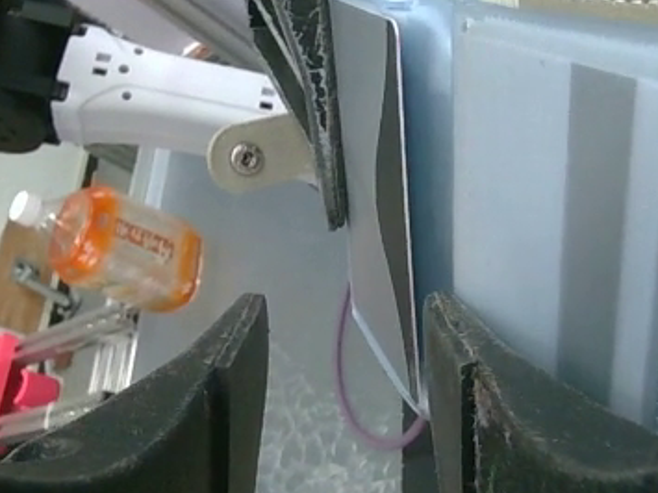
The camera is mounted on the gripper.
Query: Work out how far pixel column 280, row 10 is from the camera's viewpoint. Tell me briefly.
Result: Around 18.6 cm.
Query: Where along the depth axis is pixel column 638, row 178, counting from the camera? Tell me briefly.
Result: I'd say 8.8 cm.
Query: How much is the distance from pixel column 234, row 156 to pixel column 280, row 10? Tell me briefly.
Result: roughly 5.2 cm
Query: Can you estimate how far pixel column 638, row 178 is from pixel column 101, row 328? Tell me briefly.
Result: Around 88.7 cm.
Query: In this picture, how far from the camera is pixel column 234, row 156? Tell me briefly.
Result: The depth is 22.3 cm.
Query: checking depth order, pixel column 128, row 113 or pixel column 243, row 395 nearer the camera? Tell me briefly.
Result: That would be pixel column 243, row 395.
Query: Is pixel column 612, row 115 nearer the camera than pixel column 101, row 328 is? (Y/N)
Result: Y
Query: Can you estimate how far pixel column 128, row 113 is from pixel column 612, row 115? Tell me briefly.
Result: Just about 39.7 cm.
